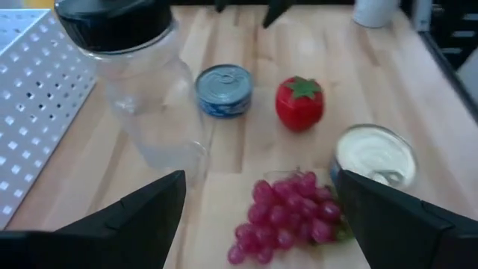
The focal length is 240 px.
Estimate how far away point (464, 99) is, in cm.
35.6
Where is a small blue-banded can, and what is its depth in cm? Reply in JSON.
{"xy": [225, 81], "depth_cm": 35.0}
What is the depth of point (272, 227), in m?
0.22
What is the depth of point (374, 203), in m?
0.08
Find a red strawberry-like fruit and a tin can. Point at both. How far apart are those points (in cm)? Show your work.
Red strawberry-like fruit: at (299, 96), depth ≈ 29.2 cm
Tin can: at (372, 150), depth ≈ 26.5 cm
Gap across the image ≈ 9.8 cm
Depth gap = 29.2 - 26.5 = 2.7 cm
Total distance = √(gap across the image² + depth gap²) = √(9.8² + 2.7²) = 10.2 cm
